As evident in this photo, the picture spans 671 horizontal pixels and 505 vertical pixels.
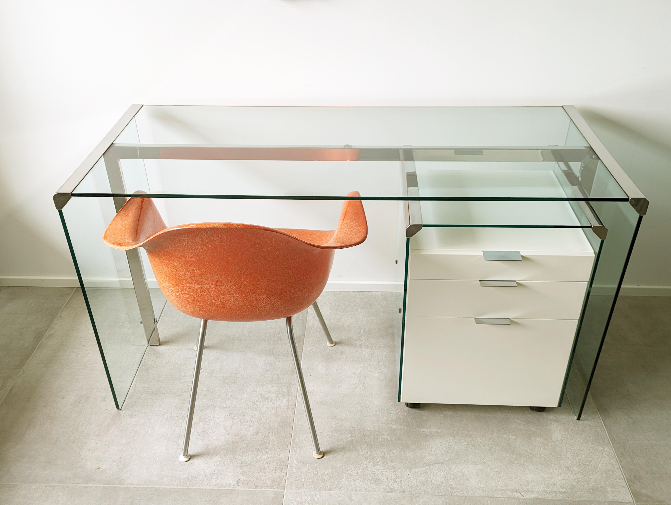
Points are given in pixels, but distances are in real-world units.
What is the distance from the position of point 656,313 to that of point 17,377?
7.23 feet

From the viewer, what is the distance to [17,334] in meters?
1.93

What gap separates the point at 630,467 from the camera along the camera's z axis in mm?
1432

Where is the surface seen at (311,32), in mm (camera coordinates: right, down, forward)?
(-71, -645, 1595)

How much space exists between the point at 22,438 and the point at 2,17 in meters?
1.22

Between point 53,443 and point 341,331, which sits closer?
point 53,443

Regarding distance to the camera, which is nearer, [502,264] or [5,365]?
[502,264]

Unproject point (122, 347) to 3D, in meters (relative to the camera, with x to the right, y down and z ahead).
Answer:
(-0.65, 0.29, 1.67)

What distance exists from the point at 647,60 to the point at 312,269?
46.0 inches

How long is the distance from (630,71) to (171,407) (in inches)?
66.3

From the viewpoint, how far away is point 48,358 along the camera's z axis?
5.98 ft

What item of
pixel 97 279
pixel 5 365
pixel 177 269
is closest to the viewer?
pixel 177 269

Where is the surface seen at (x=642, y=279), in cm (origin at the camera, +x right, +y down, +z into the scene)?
(115, 10, 204)

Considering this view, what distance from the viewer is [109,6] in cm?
158

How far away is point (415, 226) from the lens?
1.25 meters

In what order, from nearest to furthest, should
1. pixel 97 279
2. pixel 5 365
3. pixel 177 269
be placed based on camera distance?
1. pixel 177 269
2. pixel 97 279
3. pixel 5 365

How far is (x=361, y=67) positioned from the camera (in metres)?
1.64

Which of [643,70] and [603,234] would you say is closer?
[603,234]

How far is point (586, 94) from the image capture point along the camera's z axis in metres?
1.65

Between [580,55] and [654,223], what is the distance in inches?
27.3

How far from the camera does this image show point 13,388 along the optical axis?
171 cm

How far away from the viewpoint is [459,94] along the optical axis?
5.47 ft

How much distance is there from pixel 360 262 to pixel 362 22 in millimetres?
853
